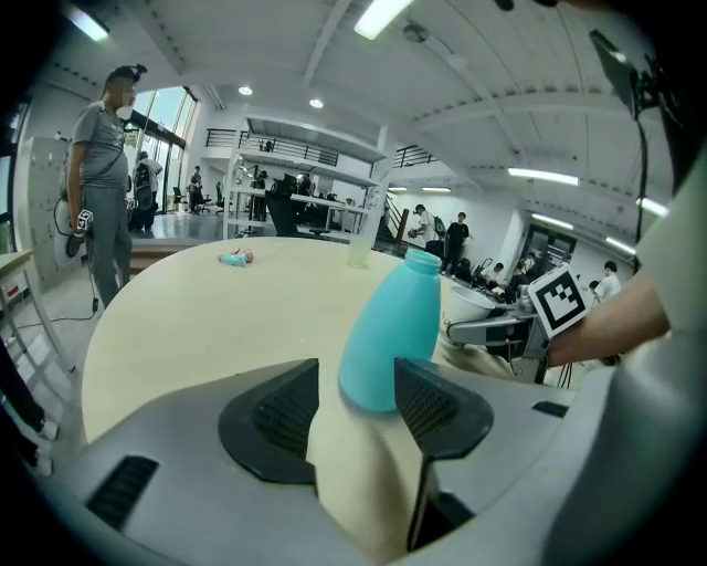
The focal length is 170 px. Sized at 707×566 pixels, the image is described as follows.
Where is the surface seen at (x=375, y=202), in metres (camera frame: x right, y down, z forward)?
(0.278, -1.140, 2.306)

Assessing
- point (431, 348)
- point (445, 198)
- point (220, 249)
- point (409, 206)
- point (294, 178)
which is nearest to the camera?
point (431, 348)

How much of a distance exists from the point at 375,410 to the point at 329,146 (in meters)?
2.736

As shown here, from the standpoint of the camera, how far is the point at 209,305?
207 mm

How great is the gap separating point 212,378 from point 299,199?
2.043 meters

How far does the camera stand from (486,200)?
12.308ft

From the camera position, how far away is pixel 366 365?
0.406ft

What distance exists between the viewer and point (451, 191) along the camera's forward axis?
4573 mm

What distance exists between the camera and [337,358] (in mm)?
189

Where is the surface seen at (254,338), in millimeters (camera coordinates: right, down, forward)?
(-126, 73, 183)

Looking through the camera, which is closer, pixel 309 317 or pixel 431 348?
pixel 431 348

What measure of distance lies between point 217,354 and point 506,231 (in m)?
5.470

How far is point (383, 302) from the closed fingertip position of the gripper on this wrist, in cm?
4.0

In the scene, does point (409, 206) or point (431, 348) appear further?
point (409, 206)

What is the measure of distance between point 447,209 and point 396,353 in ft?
19.560

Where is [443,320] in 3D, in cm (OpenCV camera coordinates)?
(13.8, 6.3, 24.3)

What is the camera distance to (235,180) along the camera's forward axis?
4.607ft

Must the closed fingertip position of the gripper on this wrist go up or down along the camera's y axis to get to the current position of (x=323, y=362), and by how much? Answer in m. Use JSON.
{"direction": "down", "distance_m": 0.041}

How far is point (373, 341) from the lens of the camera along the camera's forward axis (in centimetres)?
11.9

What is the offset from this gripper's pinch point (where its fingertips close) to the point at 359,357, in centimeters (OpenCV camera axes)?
(-0.5, 0.9, 1.8)

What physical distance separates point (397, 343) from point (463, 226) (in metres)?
4.758

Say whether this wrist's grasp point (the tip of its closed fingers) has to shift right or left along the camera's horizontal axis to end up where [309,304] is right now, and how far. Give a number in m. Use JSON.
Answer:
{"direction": "left", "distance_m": 0.089}

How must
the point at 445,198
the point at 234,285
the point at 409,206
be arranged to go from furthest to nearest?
the point at 409,206
the point at 445,198
the point at 234,285

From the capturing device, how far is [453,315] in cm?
22.3

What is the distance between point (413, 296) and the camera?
108 mm

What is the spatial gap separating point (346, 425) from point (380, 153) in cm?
258.0

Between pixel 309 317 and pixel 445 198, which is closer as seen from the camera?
pixel 309 317
